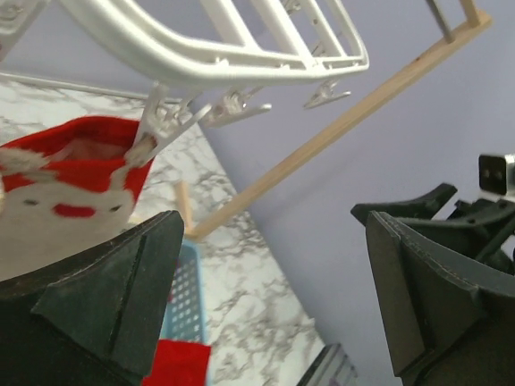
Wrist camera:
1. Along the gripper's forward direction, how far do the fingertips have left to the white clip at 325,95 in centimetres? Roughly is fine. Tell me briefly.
About 24 centimeters.
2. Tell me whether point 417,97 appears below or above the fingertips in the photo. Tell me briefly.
In the photo, point 417,97 is above the fingertips.
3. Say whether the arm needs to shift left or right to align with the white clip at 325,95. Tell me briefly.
I'm going with right.
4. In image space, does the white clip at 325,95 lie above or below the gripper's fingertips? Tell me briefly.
In the photo, the white clip at 325,95 is above the gripper's fingertips.
